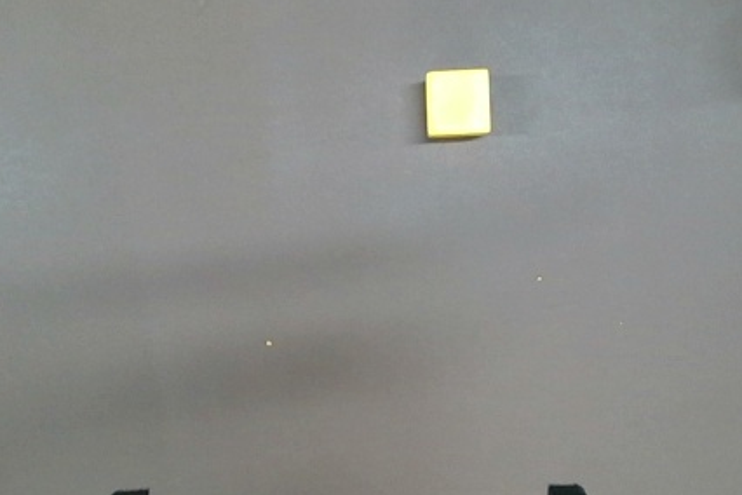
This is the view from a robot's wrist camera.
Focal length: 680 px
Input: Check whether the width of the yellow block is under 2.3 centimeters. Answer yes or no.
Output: No.
